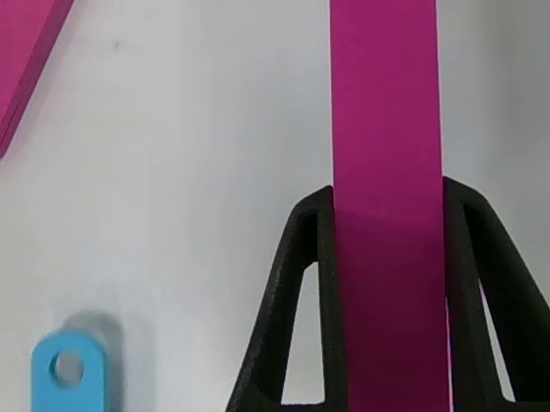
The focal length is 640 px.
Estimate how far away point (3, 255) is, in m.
0.180
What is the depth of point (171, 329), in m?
0.174
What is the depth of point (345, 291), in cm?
12.0
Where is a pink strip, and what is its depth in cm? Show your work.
Pixel: (386, 108)
Edge pixels: (334, 202), (443, 198)
Span in the image = √((443 - 334)² + (202 - 198)²) = 109 px
Actual span ≈ 2.0 cm
Distance from the camera = focal length × actual span / span in the image = 640 × 2.0 / 109 = 11.7 cm
